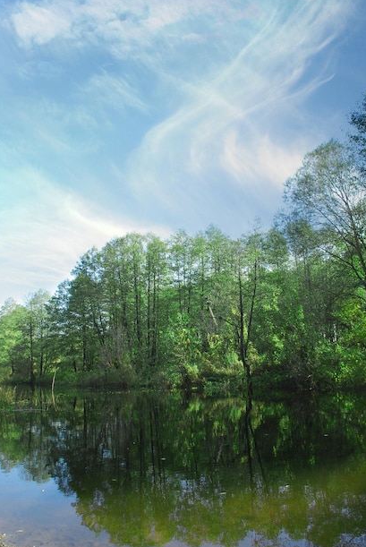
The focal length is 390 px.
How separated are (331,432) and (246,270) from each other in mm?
17867

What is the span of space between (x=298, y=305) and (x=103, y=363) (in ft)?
61.2

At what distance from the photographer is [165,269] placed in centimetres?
4417

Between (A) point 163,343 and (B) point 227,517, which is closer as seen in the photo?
(B) point 227,517

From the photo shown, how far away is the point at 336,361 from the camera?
74.7ft

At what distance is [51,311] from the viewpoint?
50280 millimetres

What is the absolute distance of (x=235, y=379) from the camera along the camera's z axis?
26.7 meters

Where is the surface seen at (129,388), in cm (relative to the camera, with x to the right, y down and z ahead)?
(-467, 1004, 3424)

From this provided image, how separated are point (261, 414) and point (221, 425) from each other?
288 cm

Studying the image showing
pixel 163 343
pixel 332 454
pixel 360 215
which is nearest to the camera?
pixel 332 454

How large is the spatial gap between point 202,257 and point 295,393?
2164cm

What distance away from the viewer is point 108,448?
1155 centimetres

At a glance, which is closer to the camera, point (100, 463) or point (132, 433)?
point (100, 463)

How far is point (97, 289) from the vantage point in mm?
45822

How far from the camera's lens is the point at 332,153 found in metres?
22.0

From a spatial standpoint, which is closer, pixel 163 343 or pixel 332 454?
pixel 332 454

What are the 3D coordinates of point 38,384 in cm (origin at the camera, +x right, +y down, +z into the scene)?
(-1909, 1471, 5222)

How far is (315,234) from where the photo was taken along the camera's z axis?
897 inches

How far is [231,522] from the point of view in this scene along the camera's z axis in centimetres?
601

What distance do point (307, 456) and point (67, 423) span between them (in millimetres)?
10855

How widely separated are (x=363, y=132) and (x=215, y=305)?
18513 millimetres

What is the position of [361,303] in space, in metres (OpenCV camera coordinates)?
(9.62, 1.60, 21.22)

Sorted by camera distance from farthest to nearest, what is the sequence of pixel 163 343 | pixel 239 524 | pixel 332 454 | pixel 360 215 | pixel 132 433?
pixel 163 343 > pixel 360 215 > pixel 132 433 > pixel 332 454 > pixel 239 524
